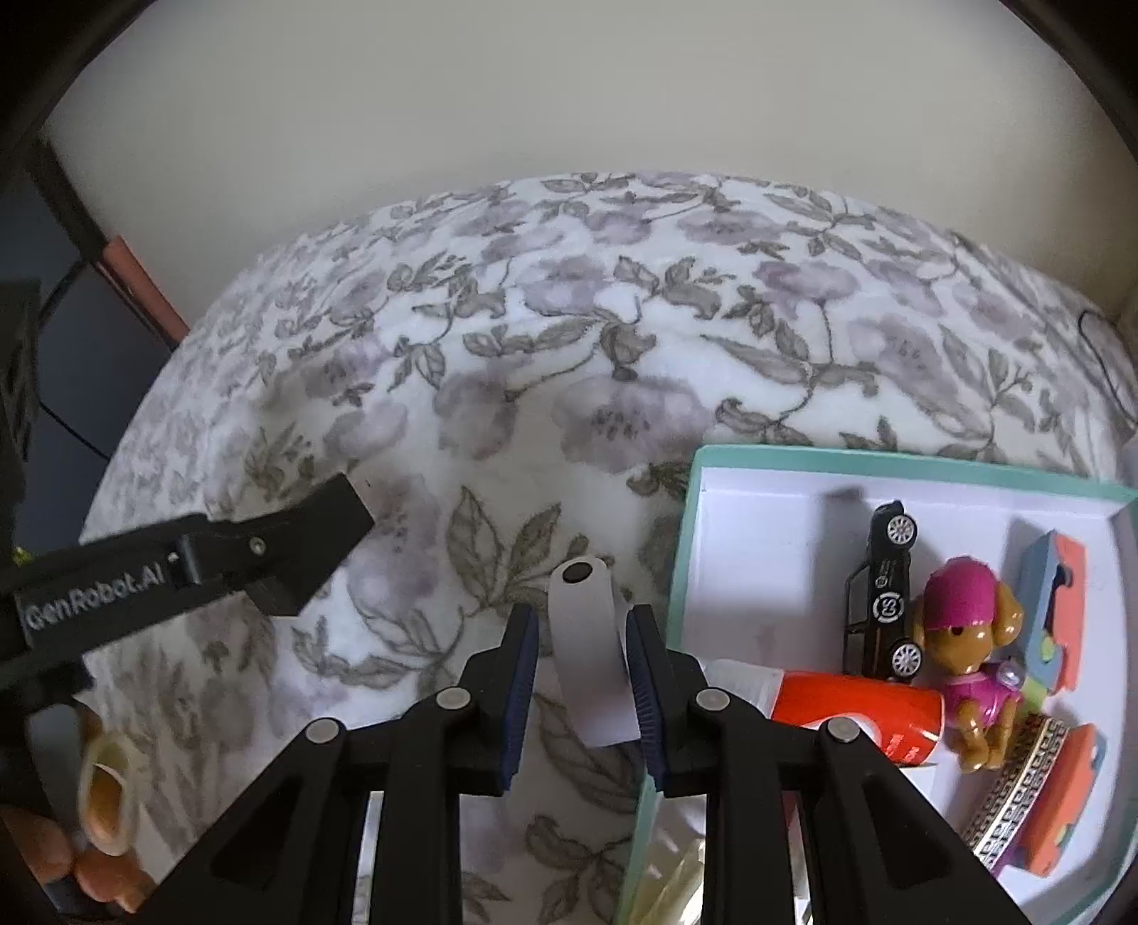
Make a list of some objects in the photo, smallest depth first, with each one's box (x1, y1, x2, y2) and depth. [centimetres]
1. red bottle: [705, 660, 945, 765], 8.5 cm
2. black toy car: [843, 501, 923, 683], 10.8 cm

